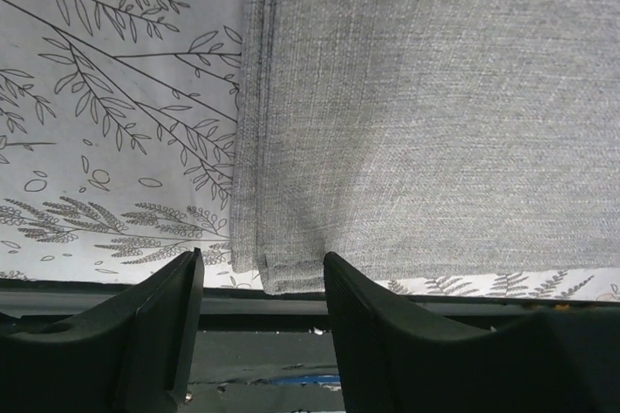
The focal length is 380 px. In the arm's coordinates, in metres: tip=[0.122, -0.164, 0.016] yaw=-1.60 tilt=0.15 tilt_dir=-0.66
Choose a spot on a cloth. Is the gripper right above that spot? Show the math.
Cloth: at (439, 153)
Going straight down, the gripper lands at: (258, 238)
Error right in the image ~ 0.065 m
Error up in the image ~ 0.040 m
Image right, in the arm's axes = (cos(yaw), sin(yaw)) = (cos(-1.60), sin(-1.60)) = (-0.029, -1.000)
Image up, in the arm's axes = (-sin(yaw), cos(yaw)) = (1.000, -0.029)
Move = error right * image right + error up * image up = 0.065 * (-0.029, -1.000) + 0.040 * (1.000, -0.029) = (0.038, -0.066) m
New position = tip + move = (0.122, -0.164) + (0.038, -0.066) = (0.160, -0.230) m
Distance to move = sqrt(0.038**2 + (-0.066)**2) = 0.076 m
Lined up (within 0.02 m)? 0.076 >= 0.02, so no
